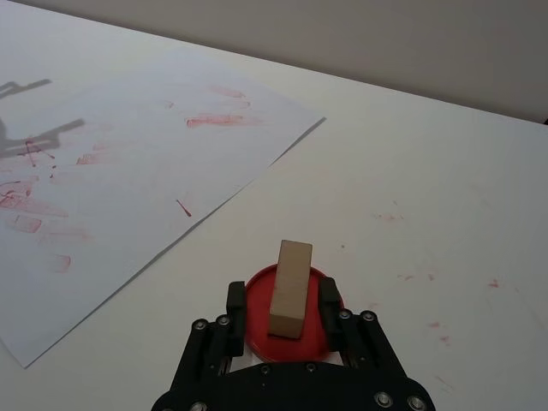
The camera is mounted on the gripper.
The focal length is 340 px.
the desk at pixel column 428, row 171 distance from viewpoint: 12 in
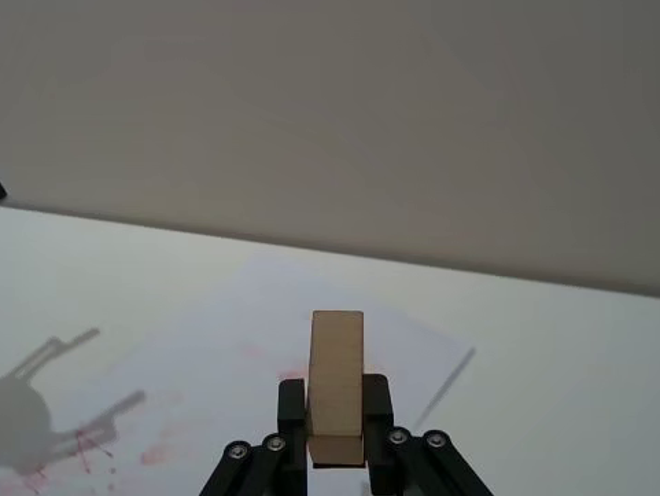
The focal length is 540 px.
the white paper at pixel column 225, row 379 distance from viewpoint: 15 in
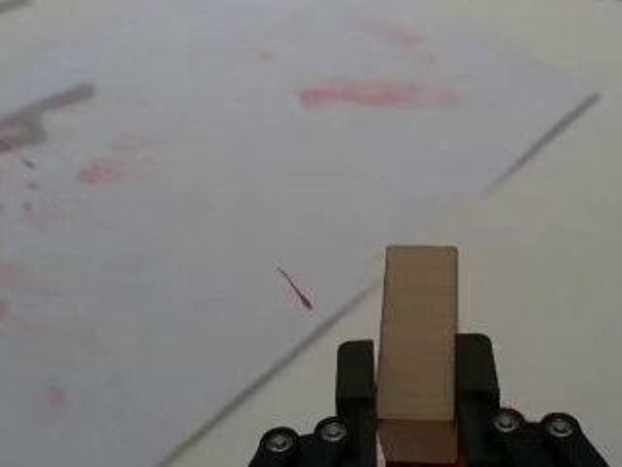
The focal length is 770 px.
the point at column 142, row 278 distance from viewpoint: 11 in
